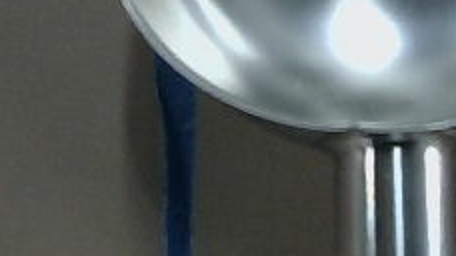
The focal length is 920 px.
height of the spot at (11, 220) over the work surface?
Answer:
roughly 0 millimetres
